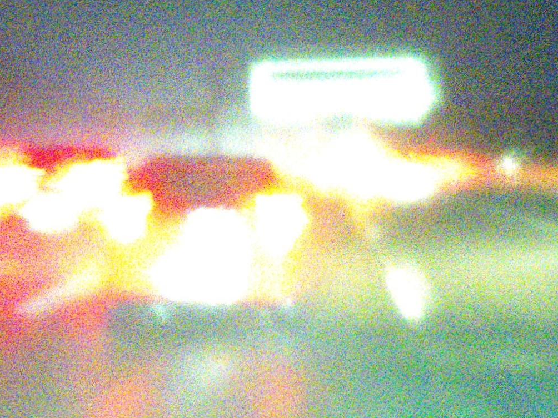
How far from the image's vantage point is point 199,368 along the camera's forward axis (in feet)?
46.2

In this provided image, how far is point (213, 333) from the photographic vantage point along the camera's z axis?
557 inches

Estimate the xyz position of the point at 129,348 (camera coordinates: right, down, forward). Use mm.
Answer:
(-1127, 1045, 14383)

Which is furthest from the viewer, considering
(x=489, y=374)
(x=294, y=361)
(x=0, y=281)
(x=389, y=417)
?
(x=0, y=281)

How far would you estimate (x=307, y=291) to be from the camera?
562 inches

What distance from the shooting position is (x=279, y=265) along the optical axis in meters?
14.2

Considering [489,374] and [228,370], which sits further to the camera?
[228,370]

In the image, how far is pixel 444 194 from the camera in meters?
68.8

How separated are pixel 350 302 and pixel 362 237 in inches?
19.6

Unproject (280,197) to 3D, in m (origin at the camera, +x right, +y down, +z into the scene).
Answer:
(0.01, -0.09, 14.32)

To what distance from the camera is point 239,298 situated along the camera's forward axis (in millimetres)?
14166

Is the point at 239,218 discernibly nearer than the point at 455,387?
No

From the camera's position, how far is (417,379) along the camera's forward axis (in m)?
13.1

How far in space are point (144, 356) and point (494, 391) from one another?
123 inches

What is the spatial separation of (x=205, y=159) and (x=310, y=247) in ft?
3.42

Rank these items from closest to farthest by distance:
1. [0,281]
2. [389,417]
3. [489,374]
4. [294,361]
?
[389,417]
[489,374]
[294,361]
[0,281]

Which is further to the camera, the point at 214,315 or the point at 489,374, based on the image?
the point at 214,315

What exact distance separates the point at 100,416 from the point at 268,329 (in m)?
3.06

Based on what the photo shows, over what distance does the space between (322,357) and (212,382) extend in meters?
0.84

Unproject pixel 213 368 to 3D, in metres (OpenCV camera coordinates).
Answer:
(-0.48, 1.17, 14.11)

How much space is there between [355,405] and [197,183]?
330 centimetres

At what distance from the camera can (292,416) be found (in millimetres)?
11284

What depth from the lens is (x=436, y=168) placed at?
6898 centimetres
